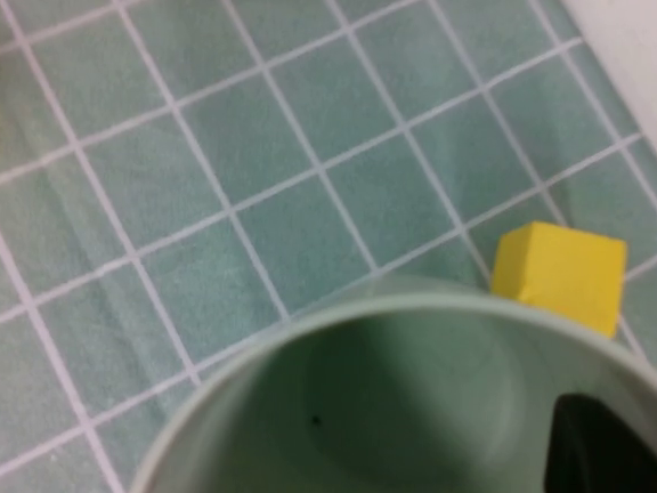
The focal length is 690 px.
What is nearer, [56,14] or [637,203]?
[56,14]

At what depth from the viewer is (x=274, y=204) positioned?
0.29 metres

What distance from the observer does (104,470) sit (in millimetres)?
259

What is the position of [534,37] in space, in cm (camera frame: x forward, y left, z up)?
(32.5, -9.6, 9.8)

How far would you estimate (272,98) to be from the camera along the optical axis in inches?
11.79

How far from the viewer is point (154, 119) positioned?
0.29m

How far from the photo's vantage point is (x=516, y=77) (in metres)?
0.32

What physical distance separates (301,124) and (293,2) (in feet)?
0.19

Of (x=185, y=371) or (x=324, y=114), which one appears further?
(x=324, y=114)

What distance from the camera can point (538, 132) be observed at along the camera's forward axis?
1.033 feet

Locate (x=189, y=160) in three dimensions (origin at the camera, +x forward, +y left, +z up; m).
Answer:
(0.288, 0.058, 0.036)

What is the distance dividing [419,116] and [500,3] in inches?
2.84

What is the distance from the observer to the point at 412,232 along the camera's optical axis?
29.5 cm

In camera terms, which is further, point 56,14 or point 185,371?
point 56,14

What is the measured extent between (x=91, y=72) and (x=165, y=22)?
0.127ft

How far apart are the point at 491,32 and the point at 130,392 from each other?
0.22 m

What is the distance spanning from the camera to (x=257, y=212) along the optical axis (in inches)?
11.29
